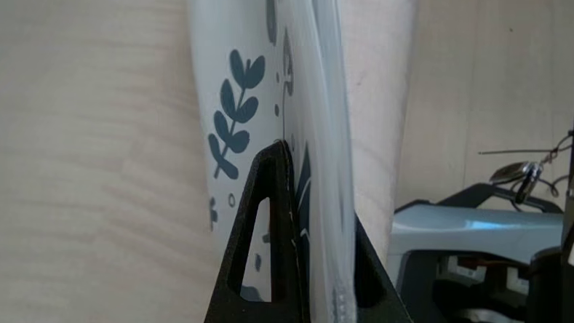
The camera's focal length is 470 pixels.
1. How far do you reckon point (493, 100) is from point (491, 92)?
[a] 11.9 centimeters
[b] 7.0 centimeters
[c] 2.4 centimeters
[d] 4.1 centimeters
c
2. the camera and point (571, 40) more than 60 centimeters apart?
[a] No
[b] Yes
b
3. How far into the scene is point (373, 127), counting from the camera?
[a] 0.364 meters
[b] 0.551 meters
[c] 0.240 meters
c
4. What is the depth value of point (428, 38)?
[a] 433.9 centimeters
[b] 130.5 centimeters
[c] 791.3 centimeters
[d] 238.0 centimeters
b
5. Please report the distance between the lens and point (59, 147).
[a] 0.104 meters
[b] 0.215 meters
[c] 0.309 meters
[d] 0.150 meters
b
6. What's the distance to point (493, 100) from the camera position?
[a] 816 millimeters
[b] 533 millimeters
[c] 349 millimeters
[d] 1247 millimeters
d
